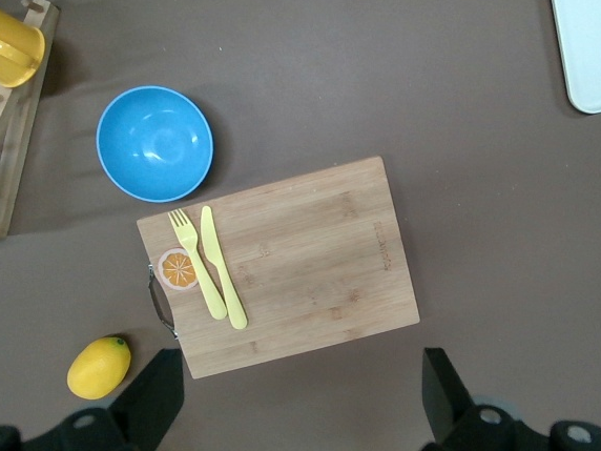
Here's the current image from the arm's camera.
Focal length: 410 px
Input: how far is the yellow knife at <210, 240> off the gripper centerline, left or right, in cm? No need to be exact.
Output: left by 14cm
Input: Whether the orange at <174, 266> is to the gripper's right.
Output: nope
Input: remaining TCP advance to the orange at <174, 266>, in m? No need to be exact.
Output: 0.36m
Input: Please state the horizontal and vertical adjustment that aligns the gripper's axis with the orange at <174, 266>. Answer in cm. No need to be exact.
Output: left by 19cm and down by 5cm
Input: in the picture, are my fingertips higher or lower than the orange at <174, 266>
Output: lower
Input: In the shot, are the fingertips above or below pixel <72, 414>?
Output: above
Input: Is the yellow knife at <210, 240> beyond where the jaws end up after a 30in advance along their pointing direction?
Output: nope
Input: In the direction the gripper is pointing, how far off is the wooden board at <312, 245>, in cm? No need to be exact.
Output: 37cm
